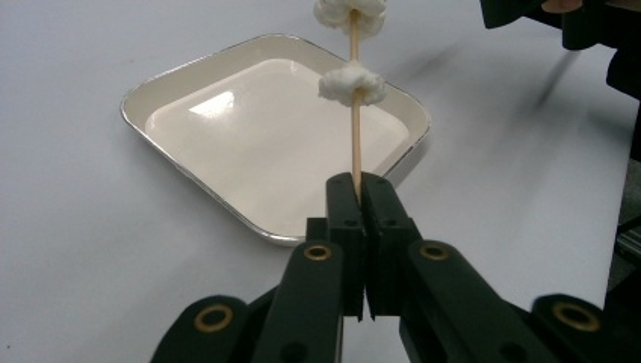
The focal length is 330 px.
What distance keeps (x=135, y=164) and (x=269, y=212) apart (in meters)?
0.081

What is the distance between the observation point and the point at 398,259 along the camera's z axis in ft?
0.229

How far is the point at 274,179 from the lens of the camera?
7.33 inches

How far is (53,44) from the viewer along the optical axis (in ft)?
0.796

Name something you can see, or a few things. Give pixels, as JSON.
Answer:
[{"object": "wooden skewer", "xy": [356, 142]}]

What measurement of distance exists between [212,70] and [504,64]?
28.0 cm

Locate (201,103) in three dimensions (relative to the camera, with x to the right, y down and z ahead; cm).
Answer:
(-8.0, -5.2, 22.0)

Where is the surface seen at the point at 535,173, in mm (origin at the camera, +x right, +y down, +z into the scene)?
(148, -6, 225)

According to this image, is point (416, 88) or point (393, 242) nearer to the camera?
point (393, 242)

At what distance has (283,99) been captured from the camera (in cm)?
23.5

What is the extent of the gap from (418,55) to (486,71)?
0.219 feet

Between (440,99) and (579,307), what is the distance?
0.239m

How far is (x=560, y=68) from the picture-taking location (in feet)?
1.109

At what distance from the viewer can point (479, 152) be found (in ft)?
0.758

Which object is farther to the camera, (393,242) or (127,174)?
(127,174)

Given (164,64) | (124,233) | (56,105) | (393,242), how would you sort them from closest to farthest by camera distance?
(393,242), (124,233), (56,105), (164,64)

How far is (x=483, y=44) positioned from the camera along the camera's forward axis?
353mm

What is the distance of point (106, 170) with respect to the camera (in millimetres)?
176
